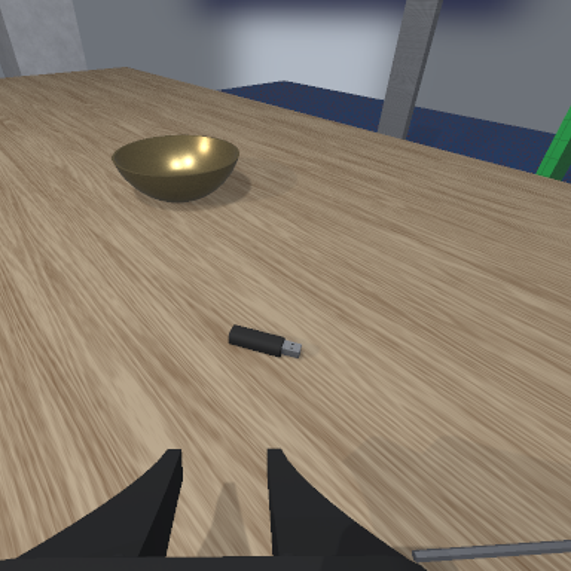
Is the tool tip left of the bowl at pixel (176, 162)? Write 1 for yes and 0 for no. 0
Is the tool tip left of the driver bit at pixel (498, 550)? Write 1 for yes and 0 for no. 1
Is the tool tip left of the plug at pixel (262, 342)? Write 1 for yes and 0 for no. 1
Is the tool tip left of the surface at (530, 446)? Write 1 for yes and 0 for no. 1
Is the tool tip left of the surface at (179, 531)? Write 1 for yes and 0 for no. 0
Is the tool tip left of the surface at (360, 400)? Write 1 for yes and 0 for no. 1
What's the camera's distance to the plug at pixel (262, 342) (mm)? About 243 millimeters
